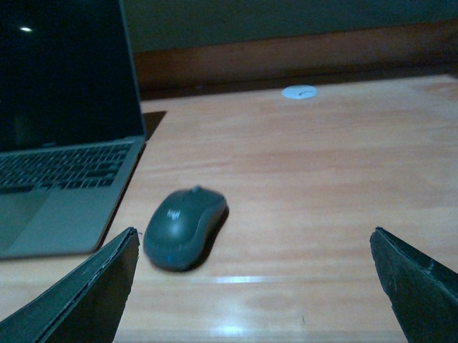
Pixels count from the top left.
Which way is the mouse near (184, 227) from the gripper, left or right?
Left

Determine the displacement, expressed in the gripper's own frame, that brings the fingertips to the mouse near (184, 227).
Left by 4.4 cm, then down by 8.4 cm, then forward by 10.4 cm

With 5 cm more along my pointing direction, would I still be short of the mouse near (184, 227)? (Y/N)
Y

